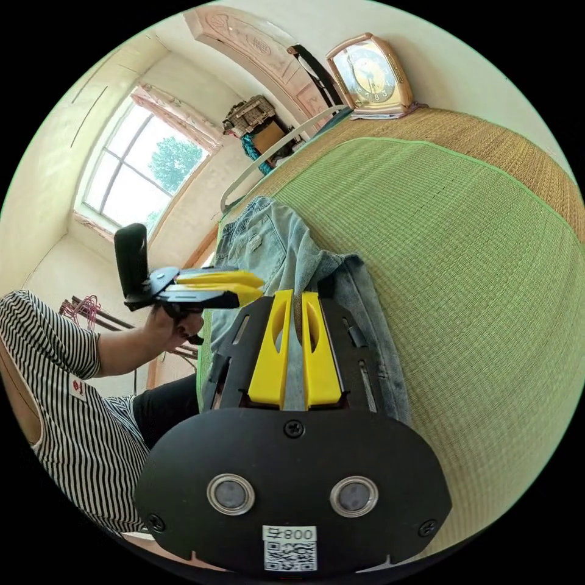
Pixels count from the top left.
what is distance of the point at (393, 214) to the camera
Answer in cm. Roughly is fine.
25 centimeters
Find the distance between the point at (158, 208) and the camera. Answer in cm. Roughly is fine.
267 centimeters
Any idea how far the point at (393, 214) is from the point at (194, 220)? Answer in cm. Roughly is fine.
385 centimeters
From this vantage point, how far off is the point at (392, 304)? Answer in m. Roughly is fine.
0.21 meters
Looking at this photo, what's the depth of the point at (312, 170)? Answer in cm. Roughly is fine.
52 centimeters
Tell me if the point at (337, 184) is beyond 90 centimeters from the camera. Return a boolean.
false
